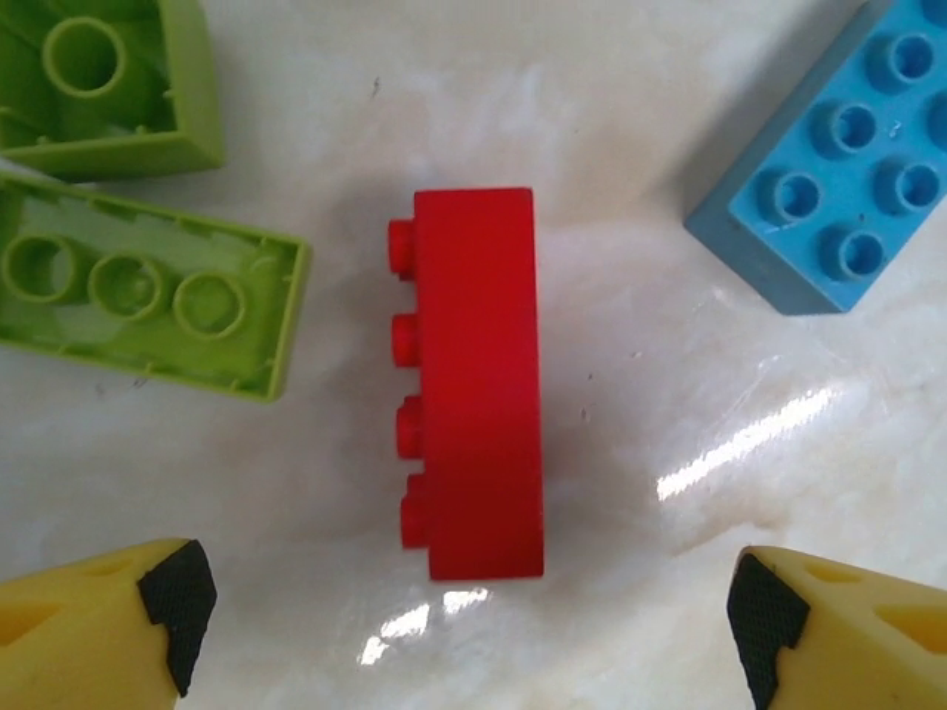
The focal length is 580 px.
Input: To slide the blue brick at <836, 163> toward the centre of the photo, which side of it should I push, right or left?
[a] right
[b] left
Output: a
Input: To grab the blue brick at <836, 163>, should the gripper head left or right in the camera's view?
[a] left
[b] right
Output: b
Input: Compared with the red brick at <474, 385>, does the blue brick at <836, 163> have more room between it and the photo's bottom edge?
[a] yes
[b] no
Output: a
